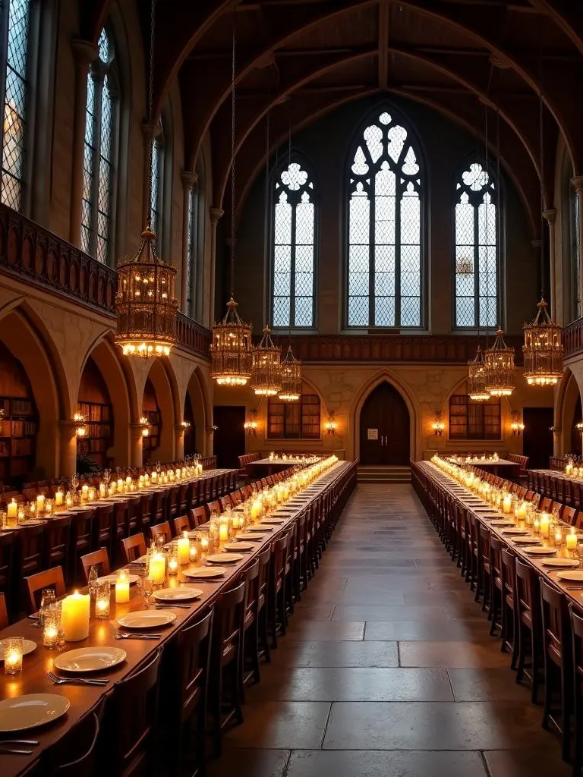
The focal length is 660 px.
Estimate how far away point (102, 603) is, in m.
4.035
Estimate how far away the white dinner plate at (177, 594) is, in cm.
447.7
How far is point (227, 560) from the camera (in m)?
5.621
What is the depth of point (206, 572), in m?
5.109
